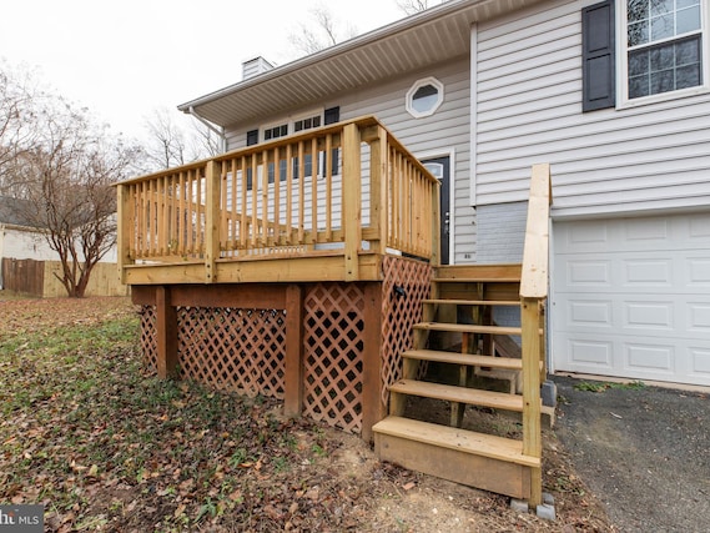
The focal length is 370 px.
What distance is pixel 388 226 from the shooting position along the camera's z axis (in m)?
2.83

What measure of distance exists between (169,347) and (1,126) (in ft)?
33.6

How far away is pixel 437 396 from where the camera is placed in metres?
2.49

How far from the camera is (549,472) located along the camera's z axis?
234 centimetres

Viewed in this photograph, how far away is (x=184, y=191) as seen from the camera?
3.69 meters

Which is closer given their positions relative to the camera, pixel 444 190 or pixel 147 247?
pixel 147 247

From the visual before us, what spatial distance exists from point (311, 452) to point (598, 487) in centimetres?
180

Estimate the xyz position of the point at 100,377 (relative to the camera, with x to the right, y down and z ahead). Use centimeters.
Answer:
(-268, 117, 391)

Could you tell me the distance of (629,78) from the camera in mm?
4063

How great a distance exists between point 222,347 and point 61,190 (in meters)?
10.5

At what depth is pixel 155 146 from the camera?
18837 millimetres

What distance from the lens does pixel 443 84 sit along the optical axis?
5.59 meters

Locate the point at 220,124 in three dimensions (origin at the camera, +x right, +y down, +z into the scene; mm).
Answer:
(-2864, -3023, 7871)

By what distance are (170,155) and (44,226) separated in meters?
8.86

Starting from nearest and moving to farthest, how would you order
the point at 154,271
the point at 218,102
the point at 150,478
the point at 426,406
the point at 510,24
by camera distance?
the point at 150,478 → the point at 426,406 → the point at 154,271 → the point at 510,24 → the point at 218,102

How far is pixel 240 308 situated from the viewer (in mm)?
3514

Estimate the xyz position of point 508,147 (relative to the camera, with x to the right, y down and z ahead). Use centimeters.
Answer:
(193, -149, 463)

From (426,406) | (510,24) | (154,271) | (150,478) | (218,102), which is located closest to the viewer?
(150,478)

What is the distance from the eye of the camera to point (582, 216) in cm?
426

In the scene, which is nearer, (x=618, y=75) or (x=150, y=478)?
(x=150, y=478)

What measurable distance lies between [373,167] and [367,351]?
131cm

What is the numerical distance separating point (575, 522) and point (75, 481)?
292 centimetres

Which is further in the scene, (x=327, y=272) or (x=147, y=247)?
(x=147, y=247)
